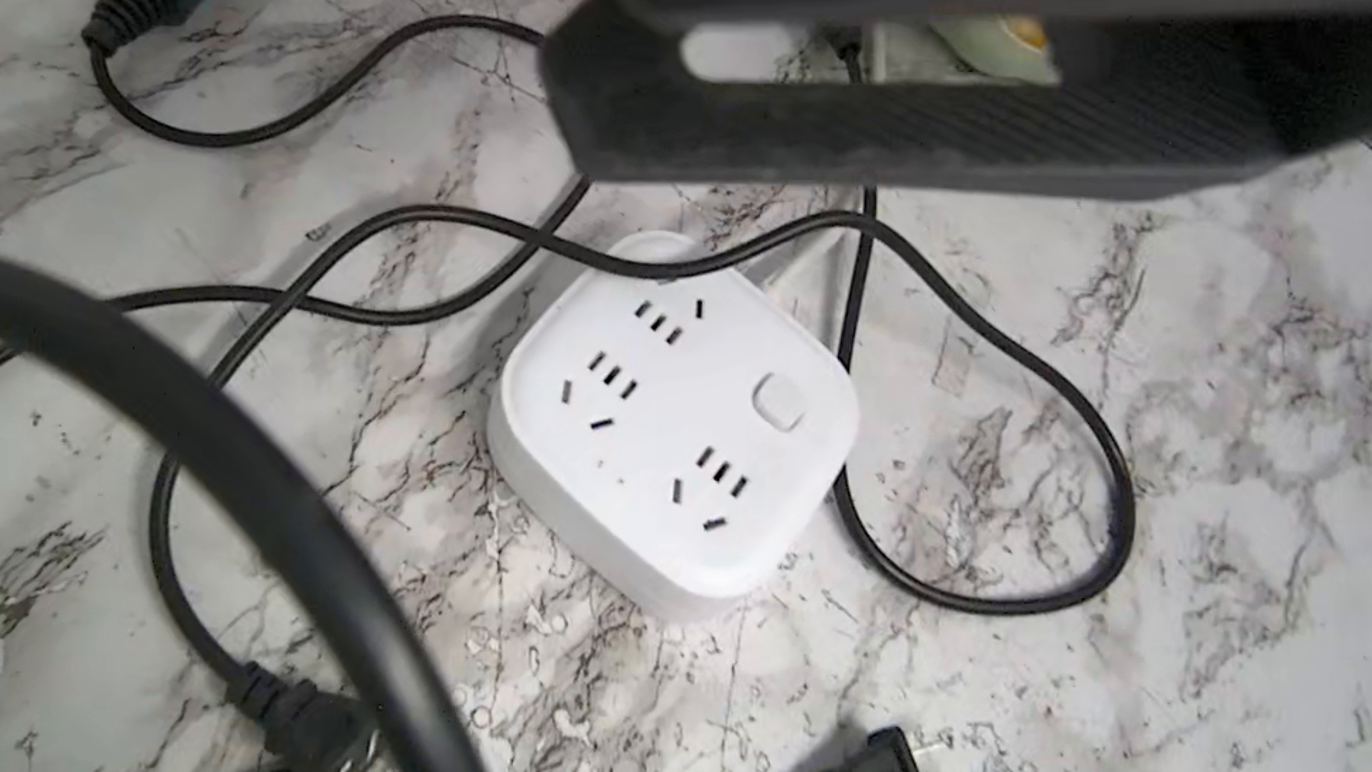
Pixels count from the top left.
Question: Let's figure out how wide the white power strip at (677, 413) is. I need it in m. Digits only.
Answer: 0.094

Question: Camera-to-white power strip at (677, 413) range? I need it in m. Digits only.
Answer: 0.278

